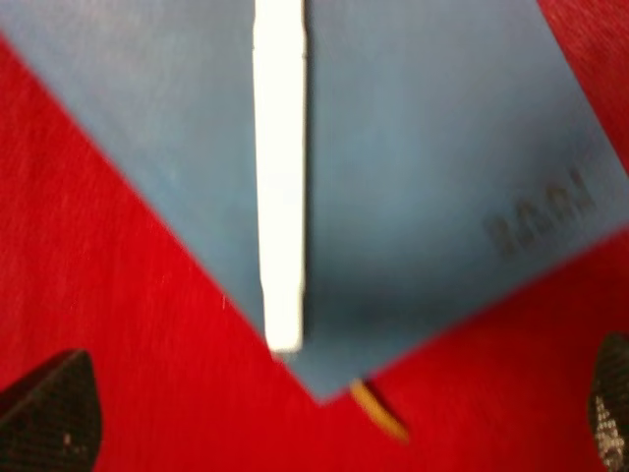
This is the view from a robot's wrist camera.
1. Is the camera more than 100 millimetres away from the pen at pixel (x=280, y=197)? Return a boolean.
true
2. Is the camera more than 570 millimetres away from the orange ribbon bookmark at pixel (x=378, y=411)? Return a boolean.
false
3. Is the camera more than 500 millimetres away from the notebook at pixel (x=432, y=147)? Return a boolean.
false
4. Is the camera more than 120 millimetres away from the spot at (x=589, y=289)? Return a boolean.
true
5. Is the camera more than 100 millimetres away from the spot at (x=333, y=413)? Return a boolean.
true
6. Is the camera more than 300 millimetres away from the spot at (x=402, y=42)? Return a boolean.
false
